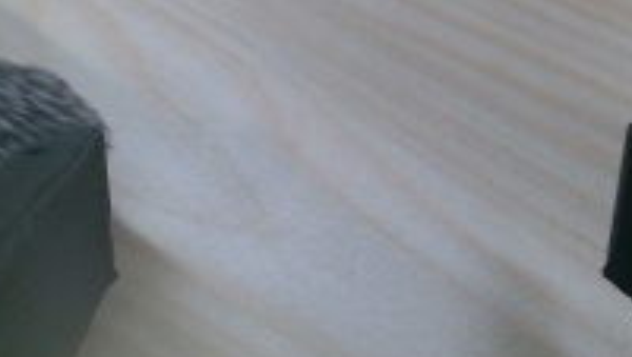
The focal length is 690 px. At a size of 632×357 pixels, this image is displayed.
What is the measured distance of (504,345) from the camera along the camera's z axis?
0.127m

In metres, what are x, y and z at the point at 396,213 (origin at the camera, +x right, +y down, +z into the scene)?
(0.016, 0.007, 0.137)

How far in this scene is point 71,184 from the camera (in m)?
0.073

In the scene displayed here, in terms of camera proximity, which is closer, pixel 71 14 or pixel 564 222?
pixel 564 222

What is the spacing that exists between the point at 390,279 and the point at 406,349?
13 mm

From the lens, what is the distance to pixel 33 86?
104mm

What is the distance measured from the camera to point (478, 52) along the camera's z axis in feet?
0.497

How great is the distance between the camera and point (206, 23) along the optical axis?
0.155 meters

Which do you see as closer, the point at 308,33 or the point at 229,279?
the point at 229,279

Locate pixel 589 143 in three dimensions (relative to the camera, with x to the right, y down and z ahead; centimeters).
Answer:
(5.6, -0.7, 14.2)

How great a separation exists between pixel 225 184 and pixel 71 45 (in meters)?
0.051

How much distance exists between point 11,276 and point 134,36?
0.103 metres

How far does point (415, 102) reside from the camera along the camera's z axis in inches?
5.78

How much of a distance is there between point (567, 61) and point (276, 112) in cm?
6.5

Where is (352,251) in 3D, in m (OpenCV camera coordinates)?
(0.007, 0.014, 0.134)

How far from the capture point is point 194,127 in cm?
14.5

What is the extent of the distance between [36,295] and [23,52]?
4.05 inches

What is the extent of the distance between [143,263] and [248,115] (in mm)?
37

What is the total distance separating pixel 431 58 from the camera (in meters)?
0.151

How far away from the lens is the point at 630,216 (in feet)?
0.301
